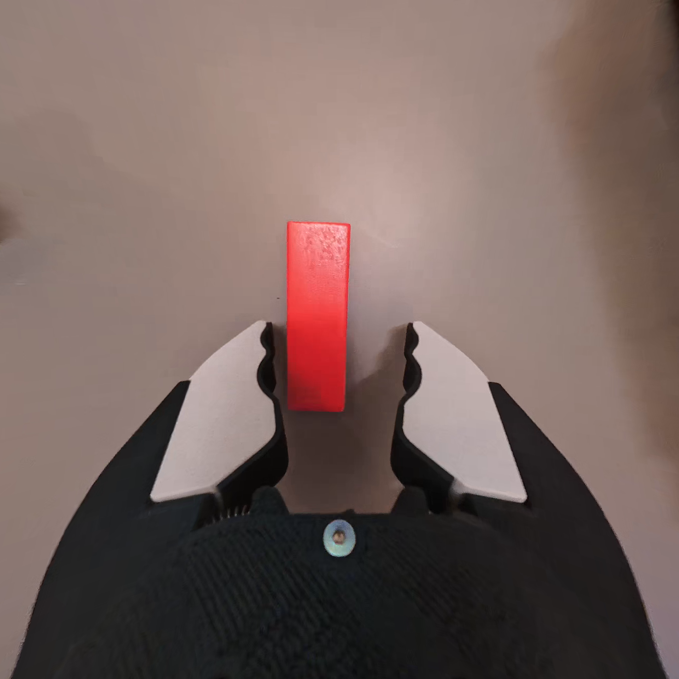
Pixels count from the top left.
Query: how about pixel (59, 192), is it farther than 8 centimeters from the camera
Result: yes
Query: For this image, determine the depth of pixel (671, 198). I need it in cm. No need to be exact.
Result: ~14 centimeters
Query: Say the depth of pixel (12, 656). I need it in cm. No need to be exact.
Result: ~19 centimeters
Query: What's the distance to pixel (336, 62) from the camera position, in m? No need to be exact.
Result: ~0.13 meters
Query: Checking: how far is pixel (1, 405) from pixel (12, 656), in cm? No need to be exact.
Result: ~18 centimeters
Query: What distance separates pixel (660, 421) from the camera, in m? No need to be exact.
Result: ~0.16 meters
